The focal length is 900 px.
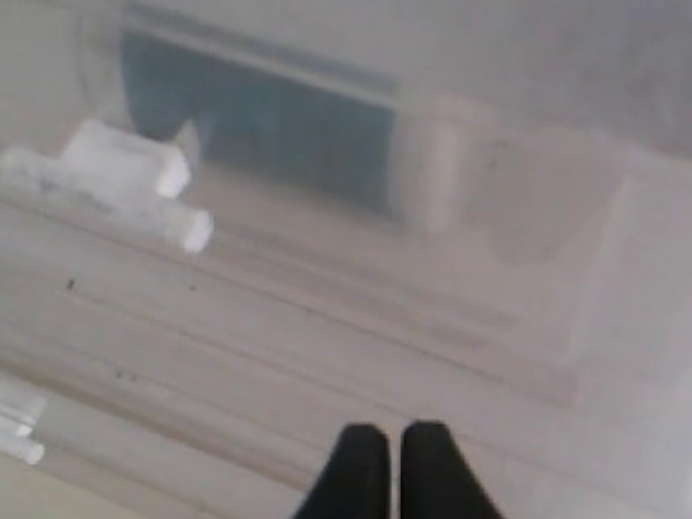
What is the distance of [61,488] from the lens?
286mm

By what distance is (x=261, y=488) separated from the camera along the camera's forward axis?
0.894 ft

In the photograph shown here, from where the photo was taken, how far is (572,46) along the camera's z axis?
6.5 centimetres

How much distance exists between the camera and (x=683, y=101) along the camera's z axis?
0.214ft

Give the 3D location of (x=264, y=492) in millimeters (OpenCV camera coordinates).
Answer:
(-24, 70, 273)

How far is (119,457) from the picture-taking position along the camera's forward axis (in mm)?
287

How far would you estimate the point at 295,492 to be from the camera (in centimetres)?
27.3

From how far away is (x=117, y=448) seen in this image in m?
0.288

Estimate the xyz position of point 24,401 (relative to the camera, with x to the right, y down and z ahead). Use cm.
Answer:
(-10.2, 4.5, 29.8)

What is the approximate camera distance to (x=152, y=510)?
0.279 meters

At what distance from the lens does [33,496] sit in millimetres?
286
